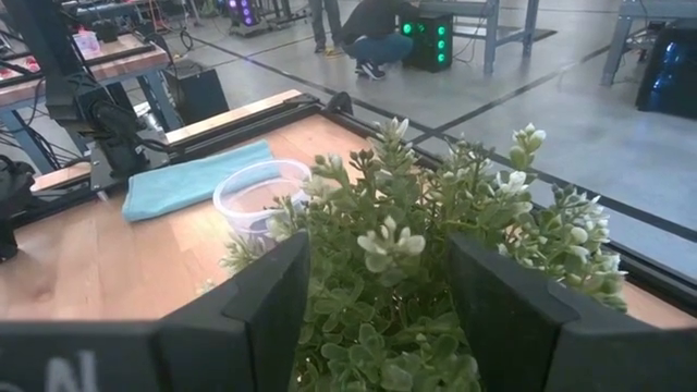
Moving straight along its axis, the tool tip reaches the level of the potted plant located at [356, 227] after 2.3 centimeters.
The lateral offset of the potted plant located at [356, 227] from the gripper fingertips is 0.8 centimeters left.
